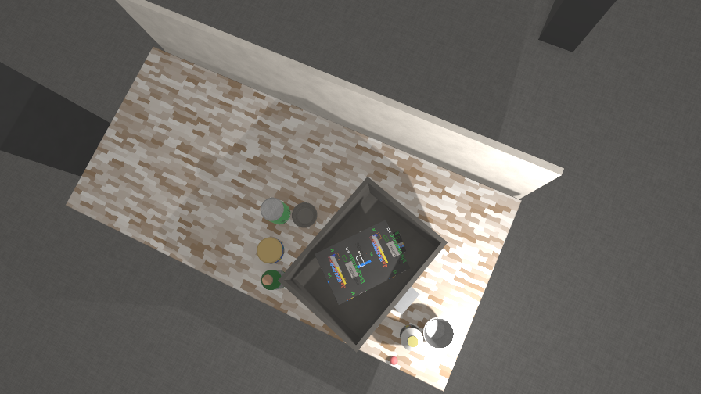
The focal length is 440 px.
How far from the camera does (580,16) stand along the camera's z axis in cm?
211.1

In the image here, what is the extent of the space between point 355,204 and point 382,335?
1.384ft

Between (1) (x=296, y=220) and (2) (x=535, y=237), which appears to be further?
(2) (x=535, y=237)

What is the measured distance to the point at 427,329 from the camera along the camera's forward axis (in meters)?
1.387

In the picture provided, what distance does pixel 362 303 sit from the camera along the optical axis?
1417 millimetres

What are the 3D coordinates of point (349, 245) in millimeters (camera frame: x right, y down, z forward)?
(-3, 144, 1307)

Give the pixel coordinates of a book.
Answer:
(361, 262)

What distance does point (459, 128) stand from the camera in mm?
1207

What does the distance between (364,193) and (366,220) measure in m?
0.115

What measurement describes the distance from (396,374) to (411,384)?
0.271ft

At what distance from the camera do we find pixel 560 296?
2179mm

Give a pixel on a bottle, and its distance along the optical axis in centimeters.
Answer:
(271, 279), 131.1 centimeters

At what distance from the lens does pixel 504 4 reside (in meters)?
2.466

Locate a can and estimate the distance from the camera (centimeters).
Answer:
[275, 211], 138.1 centimeters

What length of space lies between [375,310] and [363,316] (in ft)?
0.145

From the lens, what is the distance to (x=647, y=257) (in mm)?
2179

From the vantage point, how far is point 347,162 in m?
1.504

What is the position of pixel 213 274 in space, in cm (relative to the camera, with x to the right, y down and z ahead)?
(-45.2, 25.8, 147.2)

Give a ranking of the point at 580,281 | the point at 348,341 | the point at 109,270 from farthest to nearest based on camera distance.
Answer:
the point at 109,270
the point at 580,281
the point at 348,341

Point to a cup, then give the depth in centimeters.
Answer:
(439, 333), 138.2 centimeters

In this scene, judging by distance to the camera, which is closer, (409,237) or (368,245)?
(368,245)
